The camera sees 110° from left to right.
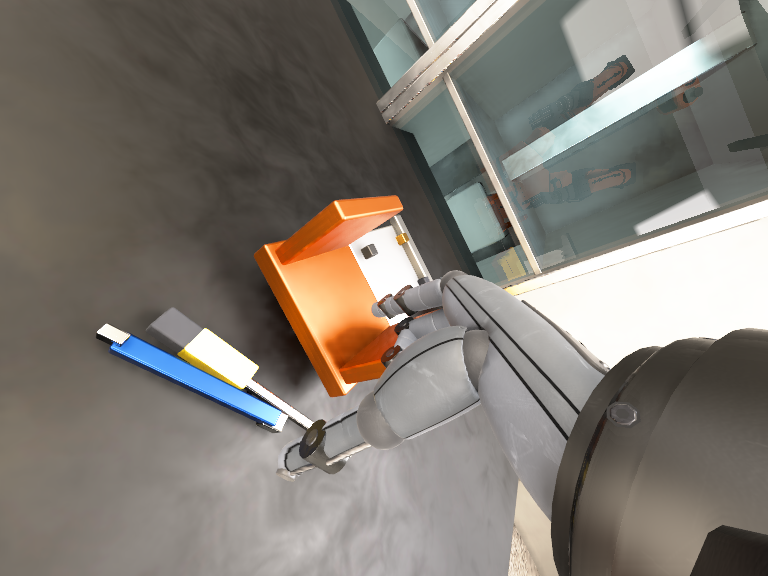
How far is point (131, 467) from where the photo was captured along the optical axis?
0.579 feet

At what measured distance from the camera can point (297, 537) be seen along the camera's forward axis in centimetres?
23.4

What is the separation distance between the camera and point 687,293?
1.196 m

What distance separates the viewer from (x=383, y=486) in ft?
1.040

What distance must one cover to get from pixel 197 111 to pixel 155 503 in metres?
0.366

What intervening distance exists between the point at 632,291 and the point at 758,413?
1.703 meters

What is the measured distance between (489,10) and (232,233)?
0.655 m

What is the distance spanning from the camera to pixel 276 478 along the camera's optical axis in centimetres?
23.7

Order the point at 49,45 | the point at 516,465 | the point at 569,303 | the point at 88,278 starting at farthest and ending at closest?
the point at 569,303, the point at 49,45, the point at 88,278, the point at 516,465

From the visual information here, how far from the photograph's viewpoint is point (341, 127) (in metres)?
0.524

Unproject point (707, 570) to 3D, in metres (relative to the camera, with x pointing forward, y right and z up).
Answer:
(0.024, 0.029, -0.026)

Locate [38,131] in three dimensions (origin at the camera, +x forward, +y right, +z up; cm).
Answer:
(19.8, -25.3, 11.5)

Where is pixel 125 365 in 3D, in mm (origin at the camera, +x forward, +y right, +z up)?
(191, -182, -55)

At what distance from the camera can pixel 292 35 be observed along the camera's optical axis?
1.655 feet

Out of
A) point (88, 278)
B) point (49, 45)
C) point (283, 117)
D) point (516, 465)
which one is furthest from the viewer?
point (283, 117)

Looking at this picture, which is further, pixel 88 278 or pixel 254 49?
pixel 254 49

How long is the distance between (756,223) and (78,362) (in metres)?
1.865

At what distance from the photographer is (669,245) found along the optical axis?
50.5 centimetres

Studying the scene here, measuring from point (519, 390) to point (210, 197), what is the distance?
1.064ft

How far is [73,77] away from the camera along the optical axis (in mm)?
225

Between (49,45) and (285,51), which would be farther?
(285,51)

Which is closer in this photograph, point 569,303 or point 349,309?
point 349,309

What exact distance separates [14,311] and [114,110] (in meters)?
0.189
